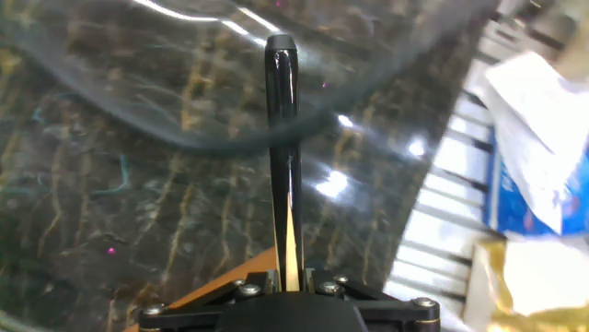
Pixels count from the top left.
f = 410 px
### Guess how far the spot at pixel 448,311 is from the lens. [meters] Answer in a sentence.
The spot at pixel 448,311 is at a depth of 0.441 meters.

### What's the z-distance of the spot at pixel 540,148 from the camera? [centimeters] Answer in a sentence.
The spot at pixel 540,148 is at a depth of 37.0 centimeters.

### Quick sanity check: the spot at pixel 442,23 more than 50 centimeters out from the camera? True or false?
False

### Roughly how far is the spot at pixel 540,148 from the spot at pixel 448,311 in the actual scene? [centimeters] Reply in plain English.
Straight-line distance, the spot at pixel 540,148 to the spot at pixel 448,311: 19.2 centimeters.

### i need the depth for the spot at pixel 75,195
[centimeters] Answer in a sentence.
In this image, the depth of the spot at pixel 75,195 is roughly 35.3 centimeters.

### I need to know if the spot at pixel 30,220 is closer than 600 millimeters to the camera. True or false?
True

